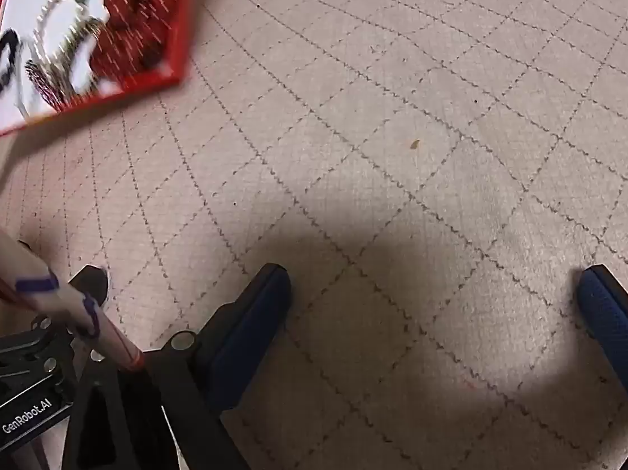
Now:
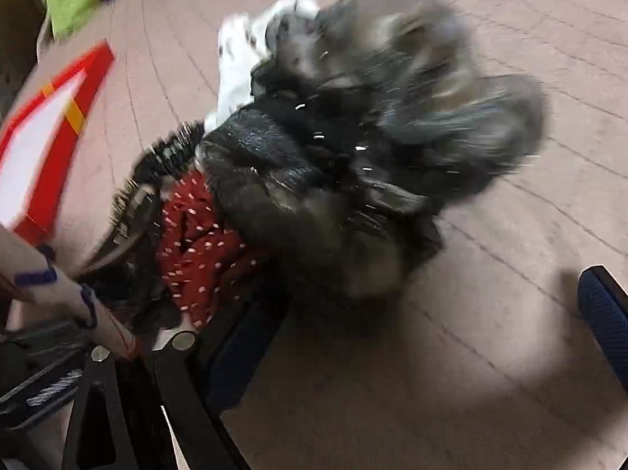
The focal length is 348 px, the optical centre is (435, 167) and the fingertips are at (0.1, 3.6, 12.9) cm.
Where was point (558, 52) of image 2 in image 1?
[587, 56]
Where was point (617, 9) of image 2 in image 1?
out of view
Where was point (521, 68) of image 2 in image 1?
[549, 72]
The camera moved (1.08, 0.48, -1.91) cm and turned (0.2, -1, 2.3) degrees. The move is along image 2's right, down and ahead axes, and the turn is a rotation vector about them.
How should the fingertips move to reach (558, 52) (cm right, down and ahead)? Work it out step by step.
Match in image 1: (587, 56)
Lens distortion: too large to triangulate
Depth by eye ~ 19.5 cm
Right of the camera ~ 7.6 cm
Down from the camera ~ -7.1 cm
From the fingertips = (right, down, depth) - fingertips = (7.6, -7.1, 19.5) - (0.1, 3.6, 12.9) = (7.5, -10.7, 6.6) cm
If I closed now, would that point be between the fingertips? no
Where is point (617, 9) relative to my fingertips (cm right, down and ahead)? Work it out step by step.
Match in image 1: out of view, so can't triangulate
Depth by eye ~ 22.6 cm
Right of the camera ~ 14.4 cm
Down from the camera ~ -12.5 cm
From the fingertips = (right, down, depth) - fingertips = (14.4, -12.5, 22.6) - (0.1, 3.6, 12.9) = (14.3, -16.1, 9.7) cm
If I closed now, would that point be between the fingertips? no
